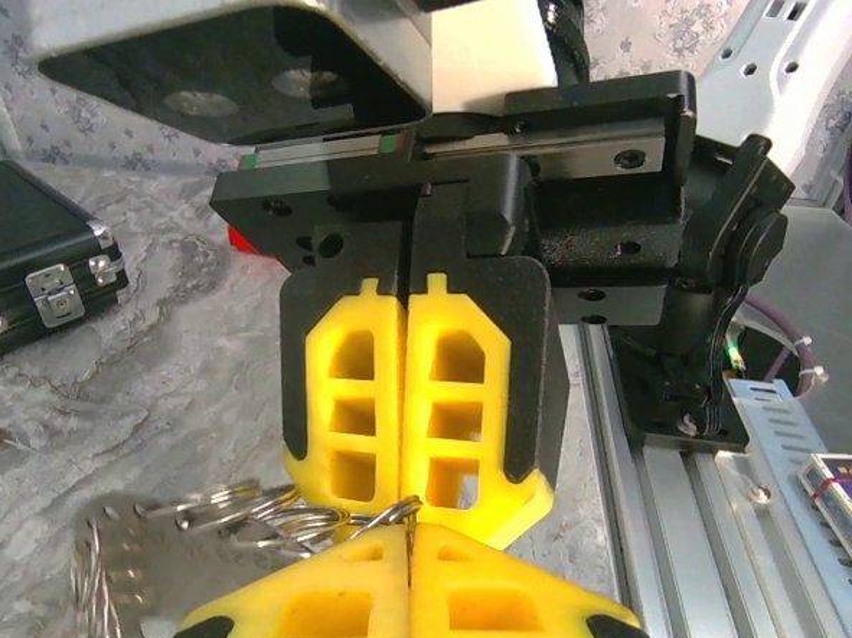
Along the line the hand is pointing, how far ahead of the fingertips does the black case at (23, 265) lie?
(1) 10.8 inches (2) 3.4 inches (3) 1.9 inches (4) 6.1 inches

1

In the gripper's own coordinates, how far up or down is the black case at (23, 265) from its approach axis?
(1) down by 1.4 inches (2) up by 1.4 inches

1

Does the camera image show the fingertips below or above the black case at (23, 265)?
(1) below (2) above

1

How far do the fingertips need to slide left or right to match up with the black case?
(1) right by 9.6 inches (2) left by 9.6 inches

2

